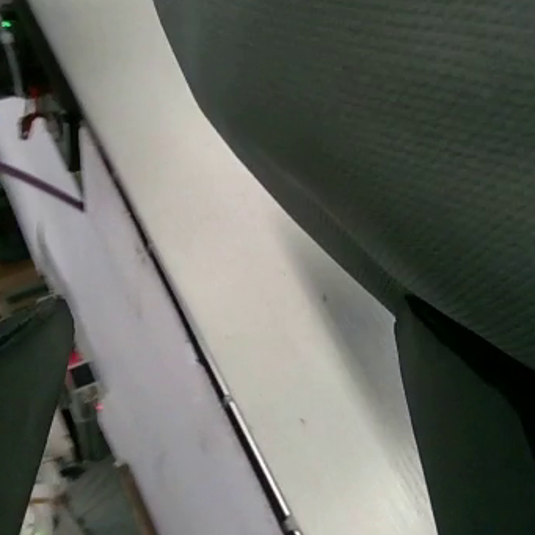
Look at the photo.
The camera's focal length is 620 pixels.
What left-right shift would put the TCP in line with the fabric at column 482, row 65?
3.3cm to the right

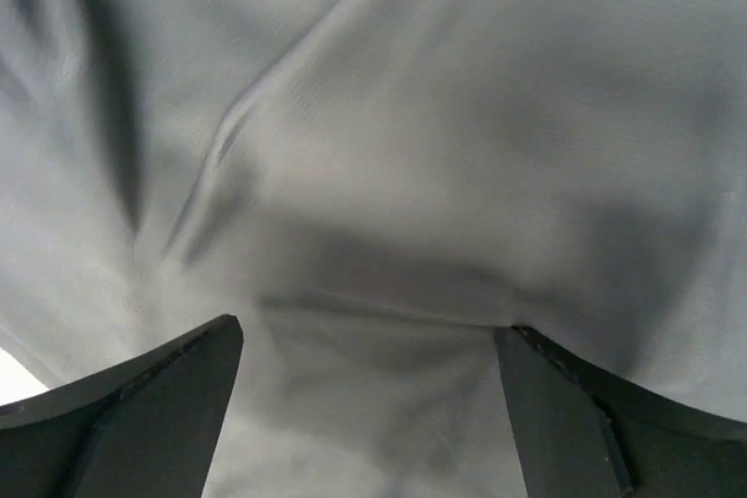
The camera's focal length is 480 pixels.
What left-right shift would put the TCP in line with the cloth at column 382, row 167?
0.4cm to the right

